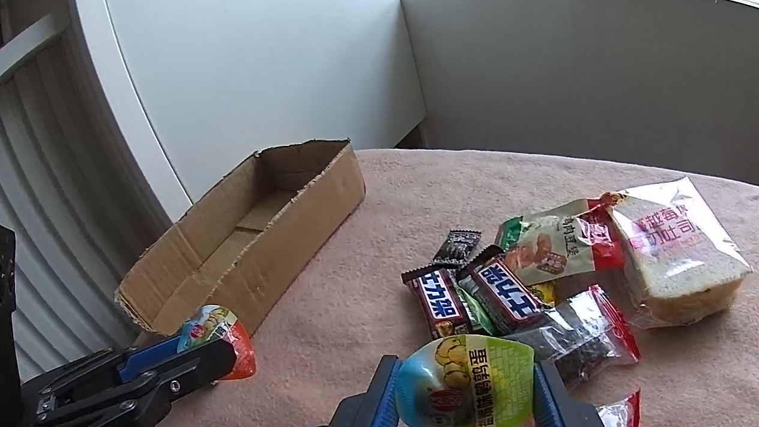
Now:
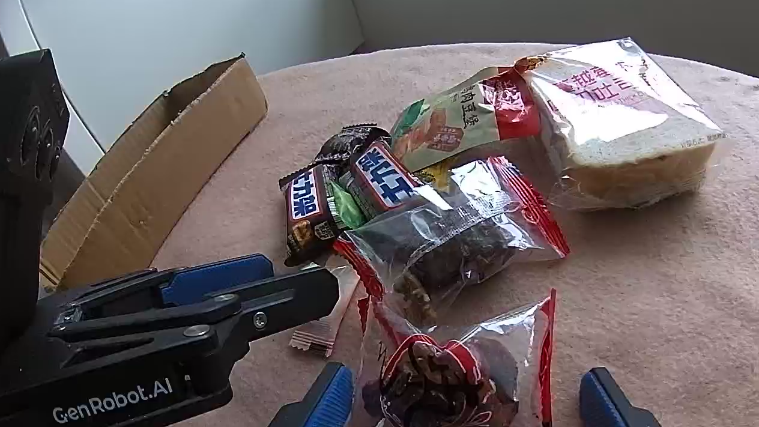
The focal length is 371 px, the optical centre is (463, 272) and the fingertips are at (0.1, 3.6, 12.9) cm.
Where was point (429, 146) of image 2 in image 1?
[537, 266]
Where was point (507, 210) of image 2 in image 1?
[606, 330]
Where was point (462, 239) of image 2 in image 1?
[580, 351]
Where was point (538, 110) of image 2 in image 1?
[622, 246]
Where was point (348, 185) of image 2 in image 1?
[474, 293]
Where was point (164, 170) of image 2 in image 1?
[281, 242]
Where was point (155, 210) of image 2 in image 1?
[270, 278]
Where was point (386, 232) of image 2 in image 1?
[525, 341]
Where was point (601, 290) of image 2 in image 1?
[661, 384]
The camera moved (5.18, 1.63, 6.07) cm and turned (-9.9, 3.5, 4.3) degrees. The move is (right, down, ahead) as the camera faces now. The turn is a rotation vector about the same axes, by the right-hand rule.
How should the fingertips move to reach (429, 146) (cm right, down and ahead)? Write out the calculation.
Match in image 1: (537, 266)
Lens distortion: small
Corrected for the turn = (537, 266) rotated by (9.9, -3.5, -4.3) degrees = (512, 197)
Disparity in x = 512 - 429 = 83 px
Pixels from centre = 512 - 463 = 49 px
Depth = (focal length · move right - pixels from centre · move ahead) / disparity = (371 · 5.18 - 49 · 6.07) / 83 = (1921.78 - 297.43) / 83 = 1624.35 / 83 = 19.6 cm
Right of the camera ≈ -1.9 cm
Down from the camera ≈ -7.0 cm
From the fingertips = (right, down, depth) - fingertips = (-1.9, -7.0, 19.6) - (0.1, 3.6, 12.9) = (-2.0, -10.6, 6.7) cm
Would closing now pinch that exact spot? no
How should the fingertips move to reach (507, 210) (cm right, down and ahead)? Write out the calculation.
Match in image 1: (606, 330)
Lens distortion: too large to triangulate
Depth ≈ 14.0 cm
Right of the camera = (x - centre x) · depth / focal length = (507 - 463) · 14.0 / 371 = 1.7 cm
Down from the camera = (y - centre y) · depth / focal length = (210 - 272) · 14.0 / 371 = -2.3 cm
From the fingertips = (right, down, depth) - fingertips = (1.7, -2.3, 14.0) - (0.1, 3.6, 12.9) = (1.6, -5.9, 1.1) cm
Would closing now pinch that exact spot? no
